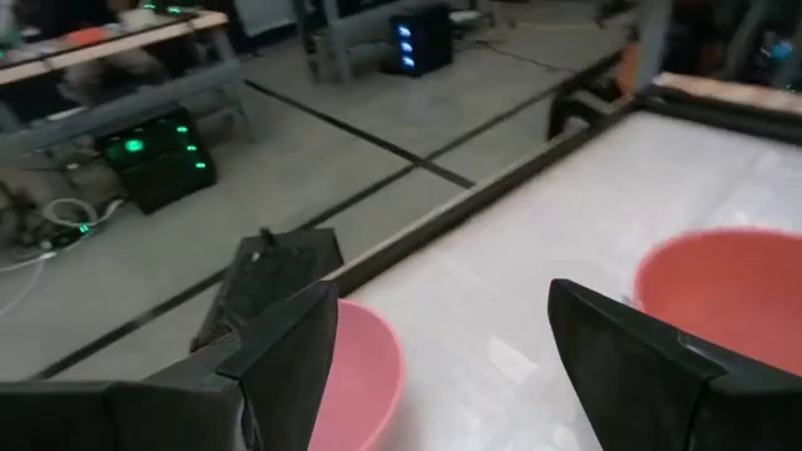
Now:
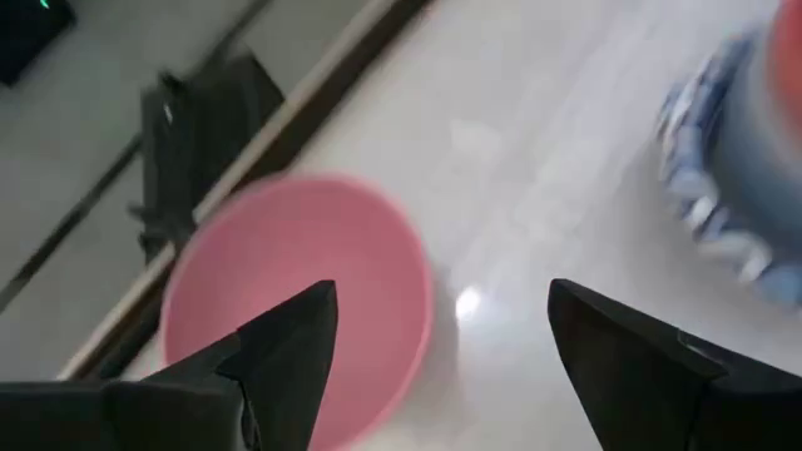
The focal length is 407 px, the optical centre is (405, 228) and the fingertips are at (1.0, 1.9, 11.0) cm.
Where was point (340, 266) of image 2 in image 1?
[343, 372]
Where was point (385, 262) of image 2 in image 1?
[376, 376]
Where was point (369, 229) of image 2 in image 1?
[373, 351]
